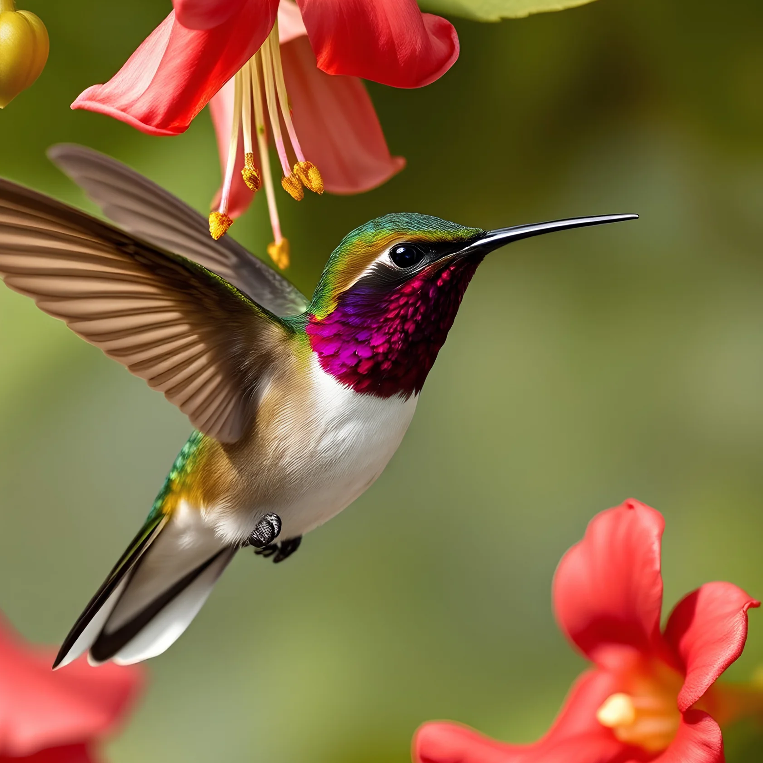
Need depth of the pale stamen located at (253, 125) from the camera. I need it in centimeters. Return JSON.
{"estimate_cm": 24.5}

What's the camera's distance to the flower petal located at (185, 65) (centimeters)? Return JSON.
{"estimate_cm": 21.5}

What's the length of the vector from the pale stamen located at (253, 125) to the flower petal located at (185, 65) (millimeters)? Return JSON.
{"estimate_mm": 31}

